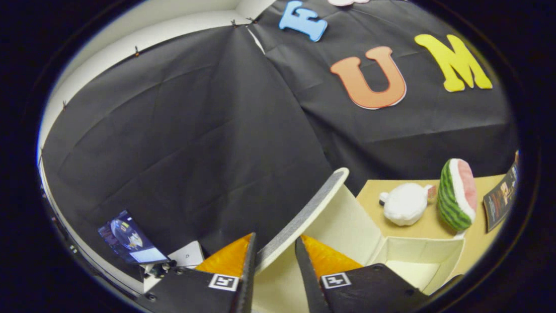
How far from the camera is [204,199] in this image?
71.4 centimetres

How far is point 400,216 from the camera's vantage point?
349 mm

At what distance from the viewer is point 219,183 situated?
0.740m

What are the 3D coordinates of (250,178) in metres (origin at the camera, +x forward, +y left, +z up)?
(0.783, 0.136, -0.125)

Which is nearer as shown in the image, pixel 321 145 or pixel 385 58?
pixel 385 58

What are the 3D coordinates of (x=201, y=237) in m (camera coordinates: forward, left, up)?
(0.697, 0.416, -0.497)

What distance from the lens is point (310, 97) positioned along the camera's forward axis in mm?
827

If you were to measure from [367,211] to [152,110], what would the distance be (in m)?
1.136

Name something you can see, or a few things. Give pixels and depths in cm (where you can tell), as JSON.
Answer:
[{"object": "tan table", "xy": [421, 226]}, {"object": "white plush toy", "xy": [404, 204], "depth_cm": 35.0}, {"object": "cream storage box", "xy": [406, 252]}]

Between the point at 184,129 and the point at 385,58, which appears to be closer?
the point at 385,58

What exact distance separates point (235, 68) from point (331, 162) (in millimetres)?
846

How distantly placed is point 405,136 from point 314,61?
2.029ft

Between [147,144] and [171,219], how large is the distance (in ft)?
1.507

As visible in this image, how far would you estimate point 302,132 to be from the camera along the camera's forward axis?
0.873m

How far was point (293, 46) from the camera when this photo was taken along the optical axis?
2.351ft

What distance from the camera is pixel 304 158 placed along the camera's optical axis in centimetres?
87.6

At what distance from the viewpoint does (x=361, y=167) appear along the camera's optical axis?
0.828 m
